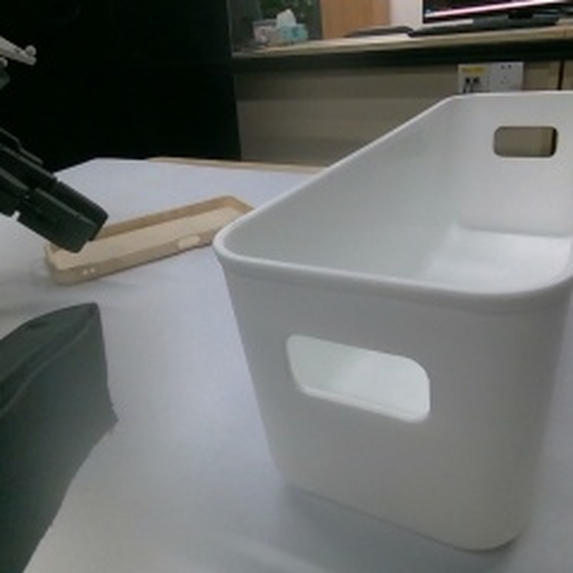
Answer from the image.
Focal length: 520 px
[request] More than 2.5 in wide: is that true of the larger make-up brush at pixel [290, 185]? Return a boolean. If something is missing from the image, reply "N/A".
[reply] N/A
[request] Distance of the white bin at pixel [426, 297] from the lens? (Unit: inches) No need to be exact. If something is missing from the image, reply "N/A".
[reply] 5
